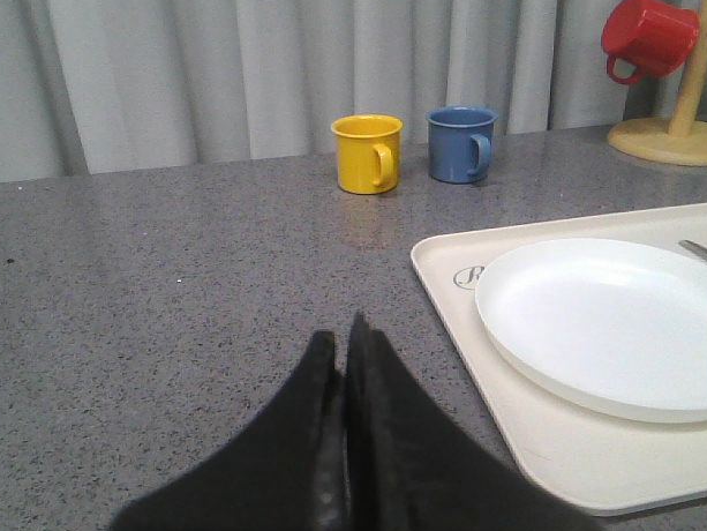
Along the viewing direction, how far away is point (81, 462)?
Maybe 31.2 centimetres.

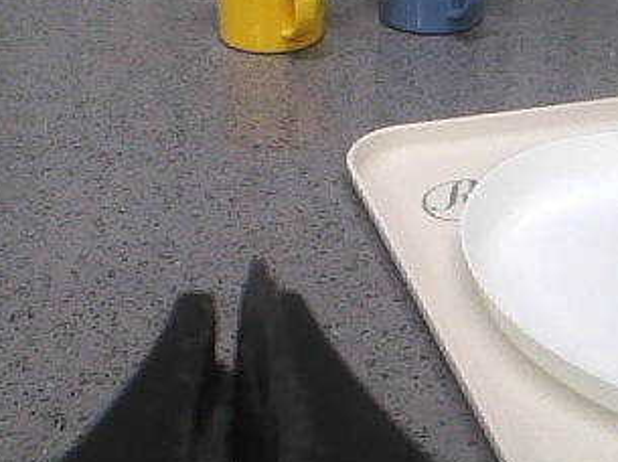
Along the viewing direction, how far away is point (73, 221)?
Maybe 44.9 centimetres.

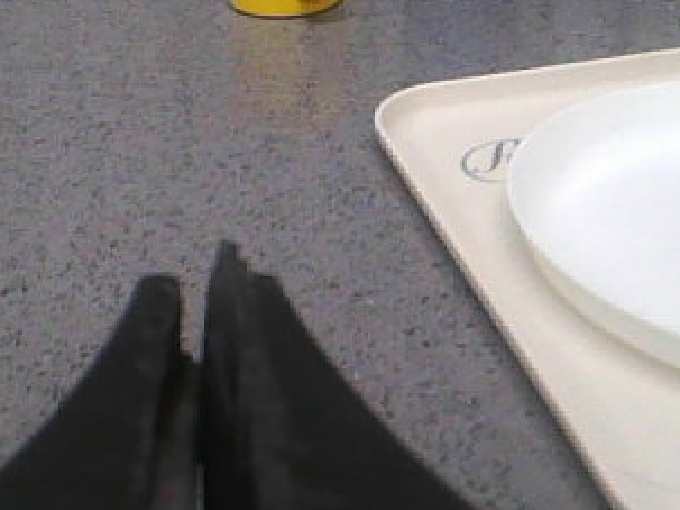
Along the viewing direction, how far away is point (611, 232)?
Maybe 40.3 centimetres.

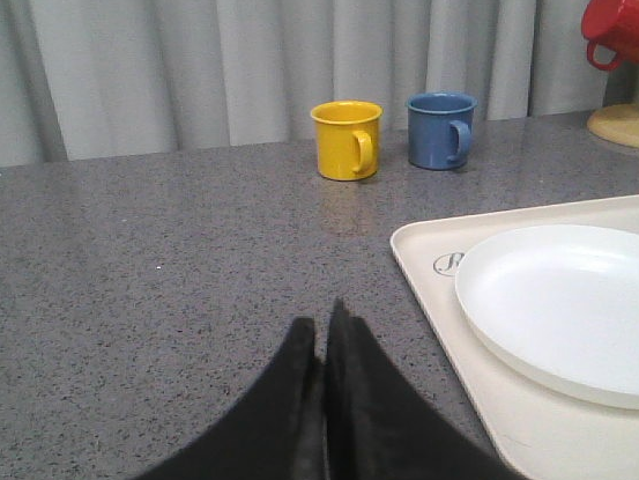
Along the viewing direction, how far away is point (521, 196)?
Maybe 55.8 centimetres.

